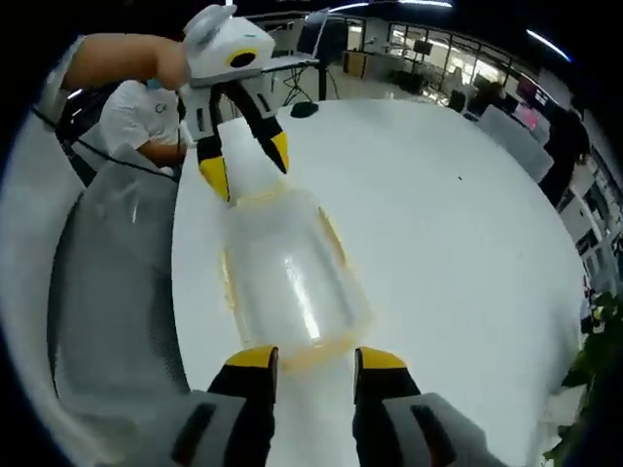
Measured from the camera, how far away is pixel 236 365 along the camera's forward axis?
0.08m

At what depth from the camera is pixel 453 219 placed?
296 mm

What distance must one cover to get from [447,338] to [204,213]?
1.345ft

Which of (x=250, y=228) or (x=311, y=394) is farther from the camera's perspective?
(x=250, y=228)

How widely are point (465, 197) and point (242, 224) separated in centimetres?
43.0

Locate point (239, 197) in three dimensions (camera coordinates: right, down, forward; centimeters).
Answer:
(-12.3, -8.5, 32.7)

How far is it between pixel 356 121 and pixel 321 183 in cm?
30.2

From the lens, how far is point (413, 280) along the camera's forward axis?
243 millimetres

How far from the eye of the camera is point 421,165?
37.4cm

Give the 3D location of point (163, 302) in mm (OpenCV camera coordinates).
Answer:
(-224, 82, 241)

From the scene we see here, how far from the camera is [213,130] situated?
159mm

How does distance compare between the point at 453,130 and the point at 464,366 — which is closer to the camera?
the point at 464,366

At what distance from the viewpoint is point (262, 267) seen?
0.851 feet

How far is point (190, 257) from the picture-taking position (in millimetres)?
269

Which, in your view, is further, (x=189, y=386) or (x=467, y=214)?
(x=467, y=214)

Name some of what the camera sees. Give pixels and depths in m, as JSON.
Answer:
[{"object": "white table", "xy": [458, 243], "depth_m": 0.270}]

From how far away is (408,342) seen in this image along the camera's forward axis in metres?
0.20

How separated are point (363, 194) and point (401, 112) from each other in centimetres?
50.0
